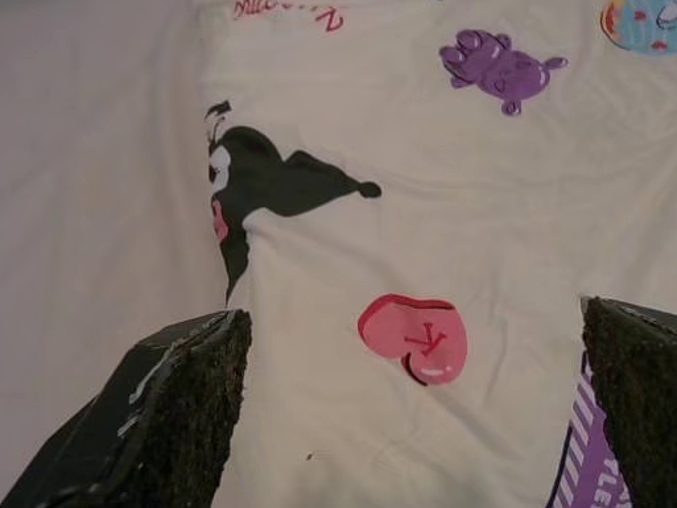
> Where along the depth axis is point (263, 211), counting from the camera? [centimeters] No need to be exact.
44
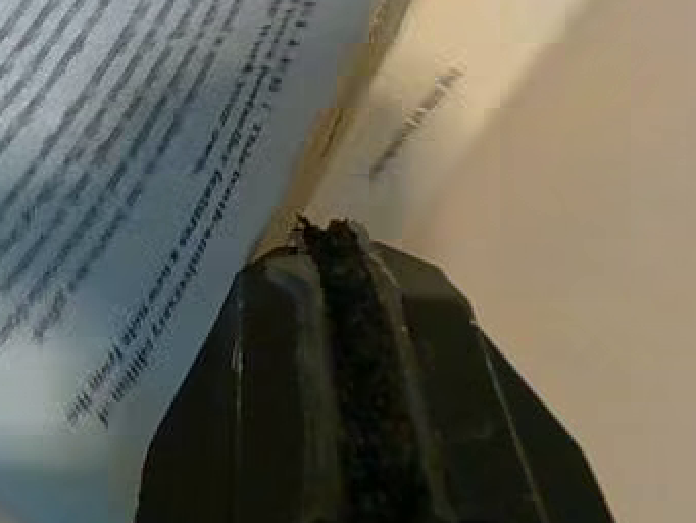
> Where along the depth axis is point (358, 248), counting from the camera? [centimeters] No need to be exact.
9
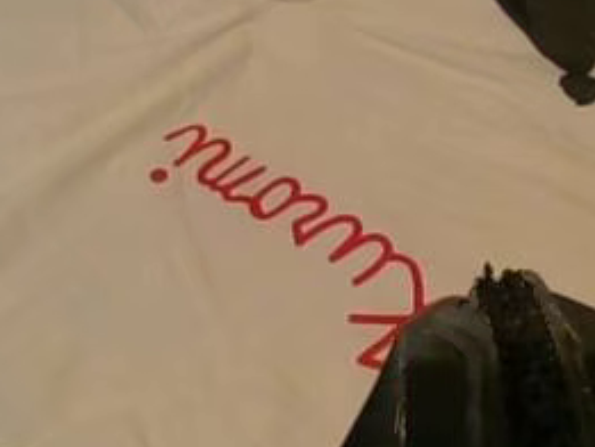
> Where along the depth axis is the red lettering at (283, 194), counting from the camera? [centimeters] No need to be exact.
37
